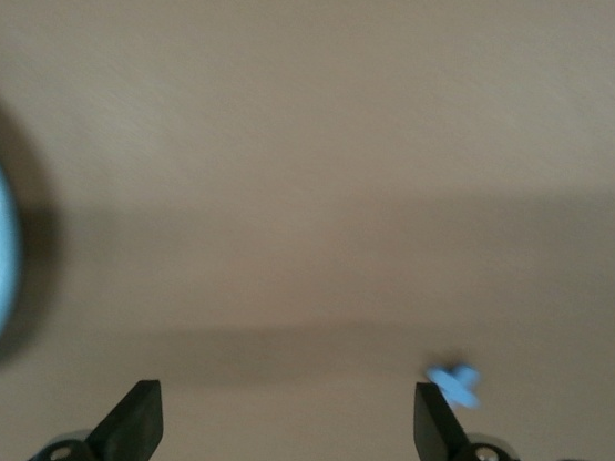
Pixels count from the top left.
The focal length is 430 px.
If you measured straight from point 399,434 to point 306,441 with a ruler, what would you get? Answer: The distance of point 399,434 from point 306,441 is about 0.056 meters.
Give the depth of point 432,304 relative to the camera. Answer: The range from the camera to point 432,304 is 0.239 meters.
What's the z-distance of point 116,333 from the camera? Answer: The camera sees point 116,333 at a depth of 0.251 meters.
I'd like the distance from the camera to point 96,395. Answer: The camera sees point 96,395 at a depth of 0.258 meters.
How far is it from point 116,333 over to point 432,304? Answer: As the crow flies, point 116,333 to point 432,304 is 0.183 meters.
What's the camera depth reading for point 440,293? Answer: Looking through the camera, point 440,293 is about 0.237 meters away.
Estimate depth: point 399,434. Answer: By my estimate, point 399,434 is 0.251 meters from the camera.
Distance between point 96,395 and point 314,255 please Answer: The estimated distance from point 314,255 to point 96,395 is 0.158 meters.
